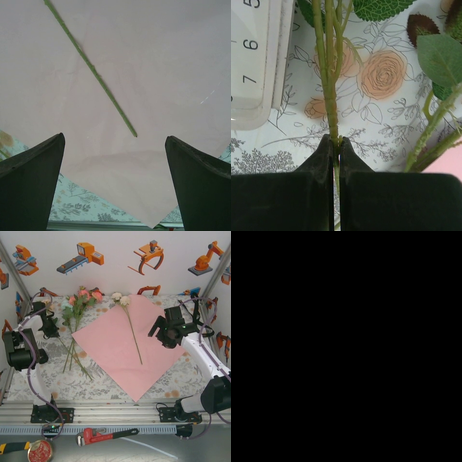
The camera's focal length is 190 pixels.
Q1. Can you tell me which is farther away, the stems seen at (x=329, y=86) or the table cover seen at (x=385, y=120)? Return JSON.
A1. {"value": "table cover"}

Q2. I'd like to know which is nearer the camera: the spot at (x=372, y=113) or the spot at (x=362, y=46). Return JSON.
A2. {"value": "spot at (x=362, y=46)"}

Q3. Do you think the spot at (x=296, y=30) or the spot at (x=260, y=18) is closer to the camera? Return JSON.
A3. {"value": "spot at (x=260, y=18)"}

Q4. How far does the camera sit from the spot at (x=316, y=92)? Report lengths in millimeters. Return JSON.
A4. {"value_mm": 139}

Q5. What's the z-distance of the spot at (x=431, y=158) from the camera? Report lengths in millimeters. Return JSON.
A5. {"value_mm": 200}

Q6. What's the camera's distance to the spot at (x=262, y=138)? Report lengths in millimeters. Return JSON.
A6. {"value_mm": 145}

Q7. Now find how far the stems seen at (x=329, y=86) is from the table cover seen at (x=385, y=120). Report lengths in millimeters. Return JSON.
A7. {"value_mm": 74}

